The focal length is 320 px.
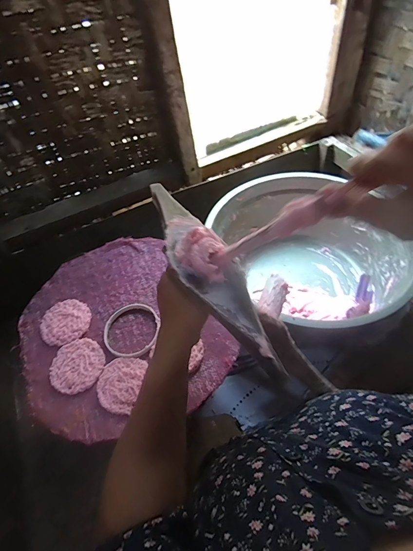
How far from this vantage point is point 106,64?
26.56 inches

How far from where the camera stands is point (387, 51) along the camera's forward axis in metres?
0.79

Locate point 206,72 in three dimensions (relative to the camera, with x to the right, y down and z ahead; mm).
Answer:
(1, -685, 1069)

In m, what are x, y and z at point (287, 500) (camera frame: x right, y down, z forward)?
(0.062, 0.171, 0.240)

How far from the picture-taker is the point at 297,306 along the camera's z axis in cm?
71.5

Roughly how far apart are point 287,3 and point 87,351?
992 mm

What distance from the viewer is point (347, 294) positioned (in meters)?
0.74

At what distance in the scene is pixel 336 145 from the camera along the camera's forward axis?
811 mm

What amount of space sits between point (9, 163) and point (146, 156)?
1.066 feet

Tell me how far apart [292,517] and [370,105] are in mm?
1029

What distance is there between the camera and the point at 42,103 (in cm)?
68.5

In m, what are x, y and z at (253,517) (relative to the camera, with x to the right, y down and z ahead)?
(0.036, 0.180, 0.237)

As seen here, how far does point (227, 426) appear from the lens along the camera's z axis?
1.935 feet

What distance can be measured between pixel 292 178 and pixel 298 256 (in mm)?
204

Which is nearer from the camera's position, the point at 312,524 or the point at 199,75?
the point at 312,524

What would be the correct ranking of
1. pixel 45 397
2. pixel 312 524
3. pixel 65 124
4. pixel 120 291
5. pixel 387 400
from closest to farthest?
1. pixel 312 524
2. pixel 387 400
3. pixel 45 397
4. pixel 120 291
5. pixel 65 124

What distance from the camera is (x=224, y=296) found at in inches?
11.35

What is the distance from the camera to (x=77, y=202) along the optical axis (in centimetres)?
81.9

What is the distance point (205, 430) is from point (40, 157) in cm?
71.2

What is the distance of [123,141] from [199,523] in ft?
2.62

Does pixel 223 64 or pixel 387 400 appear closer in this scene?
pixel 387 400

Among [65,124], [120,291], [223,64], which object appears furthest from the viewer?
[223,64]

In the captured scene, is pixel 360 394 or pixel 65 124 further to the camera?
pixel 65 124
